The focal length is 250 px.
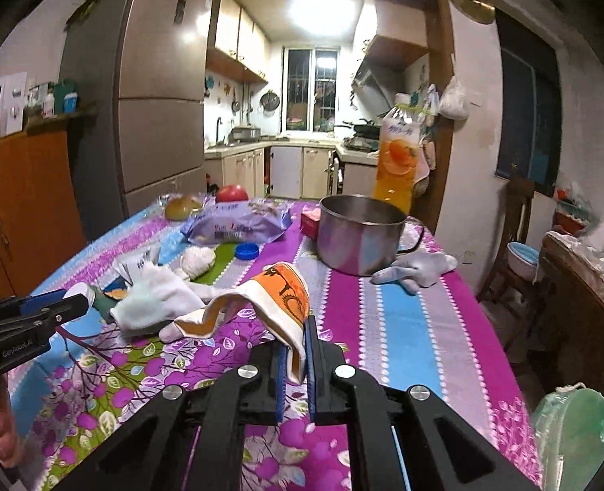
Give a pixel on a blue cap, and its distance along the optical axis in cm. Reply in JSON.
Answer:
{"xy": [246, 251], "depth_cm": 40.0}

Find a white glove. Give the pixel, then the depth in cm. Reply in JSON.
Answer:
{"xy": [157, 296], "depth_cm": 22.3}

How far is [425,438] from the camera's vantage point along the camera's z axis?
0.040 meters

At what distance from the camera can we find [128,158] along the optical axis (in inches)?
26.33

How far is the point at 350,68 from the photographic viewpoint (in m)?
2.703

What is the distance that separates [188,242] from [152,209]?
0.294 meters

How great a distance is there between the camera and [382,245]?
339mm

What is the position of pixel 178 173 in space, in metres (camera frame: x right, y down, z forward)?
(-0.550, -0.332, 0.975)

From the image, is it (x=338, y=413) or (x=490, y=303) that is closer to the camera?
(x=338, y=413)

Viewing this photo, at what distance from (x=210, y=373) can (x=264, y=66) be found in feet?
11.026

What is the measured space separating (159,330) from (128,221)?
0.458 m

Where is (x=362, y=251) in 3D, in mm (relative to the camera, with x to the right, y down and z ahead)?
(86, 9, 343)

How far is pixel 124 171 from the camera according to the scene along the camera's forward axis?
26.22 inches

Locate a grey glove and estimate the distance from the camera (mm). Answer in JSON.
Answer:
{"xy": [420, 268], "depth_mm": 327}

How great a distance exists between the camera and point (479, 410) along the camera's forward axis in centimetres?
15.4

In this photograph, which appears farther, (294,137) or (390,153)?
(294,137)

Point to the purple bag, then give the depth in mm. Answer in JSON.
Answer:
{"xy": [240, 226], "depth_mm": 416}

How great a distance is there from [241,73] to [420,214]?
2.400 metres

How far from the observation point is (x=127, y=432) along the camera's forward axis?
3.7 centimetres

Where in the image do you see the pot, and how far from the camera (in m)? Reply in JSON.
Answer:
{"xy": [360, 236], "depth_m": 0.334}

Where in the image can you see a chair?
[517,200]

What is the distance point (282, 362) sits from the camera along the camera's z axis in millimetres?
84

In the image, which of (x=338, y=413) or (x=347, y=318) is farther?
(x=347, y=318)
